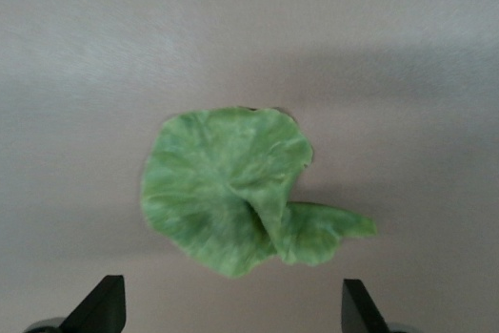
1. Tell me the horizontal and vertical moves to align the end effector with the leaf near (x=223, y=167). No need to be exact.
0.01 metres left / 0.05 metres up
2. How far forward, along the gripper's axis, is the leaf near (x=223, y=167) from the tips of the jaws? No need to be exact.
roughly 0.07 metres
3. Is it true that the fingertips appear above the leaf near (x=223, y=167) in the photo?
no
